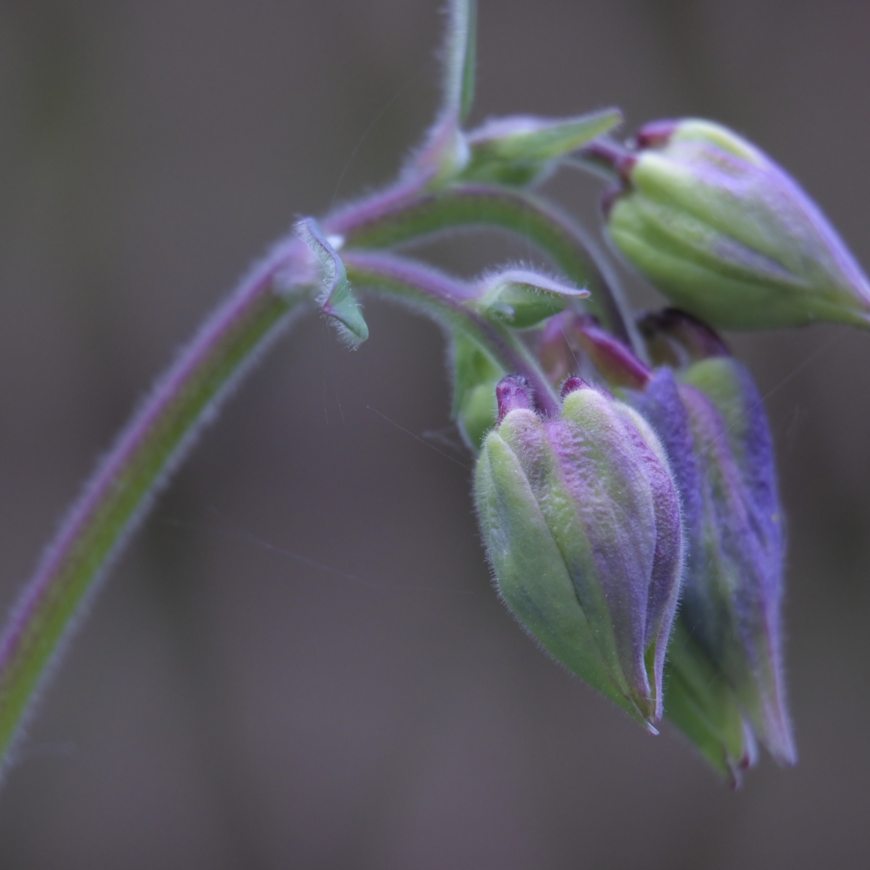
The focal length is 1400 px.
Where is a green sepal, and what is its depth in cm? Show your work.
Pixel: (541, 557)
Edges: (492, 432), (638, 719)
Size in the image = sqrt((638 - 492)^2 + (719 - 432)^2) = 322 px
True size ≈ 1.6 cm
Distance from the camera = focal length * true size / size in the image = 1400 * 1.6 / 322 = 7.0 cm
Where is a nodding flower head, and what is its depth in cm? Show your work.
Pixel: (725, 564)
Edges: (710, 356), (737, 779)
Size in the image = sqrt((737 - 710)^2 + (779 - 356)^2) = 424 px
True size ≈ 2.3 cm
Distance from the camera = focal length * true size / size in the image = 1400 * 2.3 / 424 = 7.6 cm
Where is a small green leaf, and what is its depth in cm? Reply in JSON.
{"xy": [530, 145], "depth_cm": 8.4}
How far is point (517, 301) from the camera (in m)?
0.07
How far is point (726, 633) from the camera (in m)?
0.08
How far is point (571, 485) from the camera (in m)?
0.07
